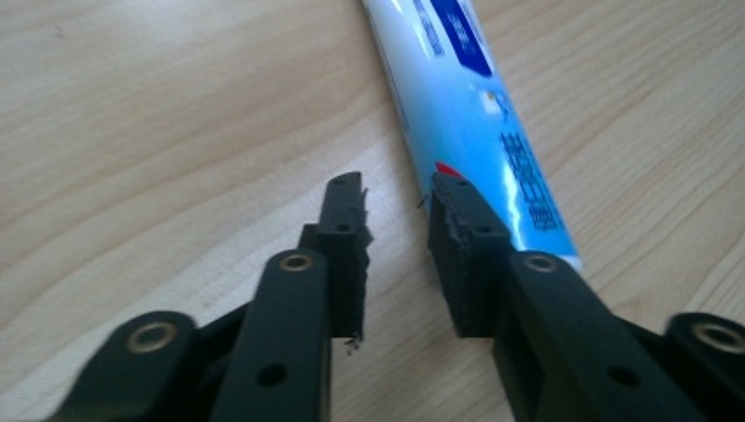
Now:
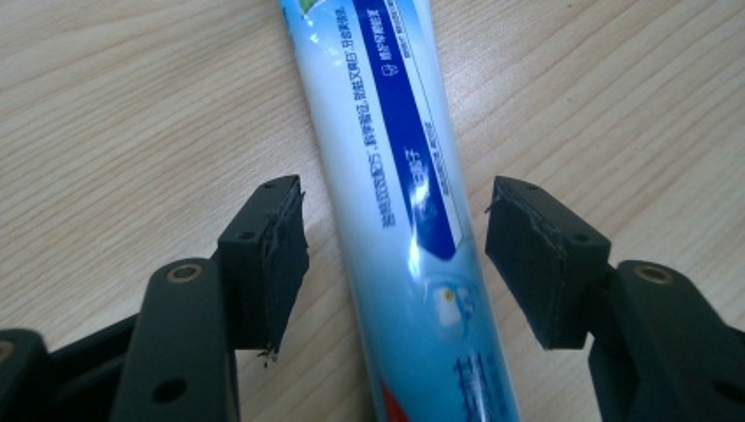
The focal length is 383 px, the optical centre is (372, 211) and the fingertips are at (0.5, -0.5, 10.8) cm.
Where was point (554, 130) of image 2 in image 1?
[555, 48]
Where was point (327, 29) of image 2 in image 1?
out of view
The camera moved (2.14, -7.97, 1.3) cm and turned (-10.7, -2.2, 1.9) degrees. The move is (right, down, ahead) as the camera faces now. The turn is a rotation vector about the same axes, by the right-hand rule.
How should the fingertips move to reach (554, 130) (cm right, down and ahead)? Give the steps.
Match in image 1: (555, 48)
Lens distortion: small
Corrected for the turn = (555, 48) rotated by (10.7, 2.2, -1.9) degrees = (587, -57)
Shift in y = -57 − 130 = -187 px
Pixels from centre = -57 − 211 = -268 px
Depth = (focal length × move down − pixels from centre × move ahead) ÷ shift = (383 × (-7.97) − (-268) × 1.3) ÷ (-187) = (-3052.51 − (-348.4)) ÷ (-187) = -2704.11 ÷ (-187) = 14.5 cm
Right of the camera = (x − centre x) × depth ÷ focal length = (554 − 372) × 14.5 ÷ 383 = 6.9 cm
Down from the camera = (y − centre y) × depth ÷ focal length = (130 − 211) × 14.5 ÷ 383 = -3.1 cm
Offset = (right, down, depth) − fingertips = (6.9, -3.1, 14.5) − (0.5, -0.5, 10.8) = (6.4, -2.6, 3.7) cm
Is that point where the fingertips would close? no
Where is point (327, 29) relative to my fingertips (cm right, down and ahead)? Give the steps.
Match in image 1: out of view, so can't triangulate
Estimated depth ≈ 12.0 cm
Right of the camera = (x − centre x) × depth ÷ focal length = (327 − 372) × 12.0 ÷ 383 = -1.4 cm
Down from the camera = (y − centre y) × depth ÷ focal length = (29 − 211) × 12.0 ÷ 383 = -5.7 cm
Offset = (right, down, depth) − fingertips = (-1.4, -5.7, 12.0) − (0.5, -0.5, 10.8) = (-1.9, -5.2, 1.2) cm
Is that point where the fingertips would close? no
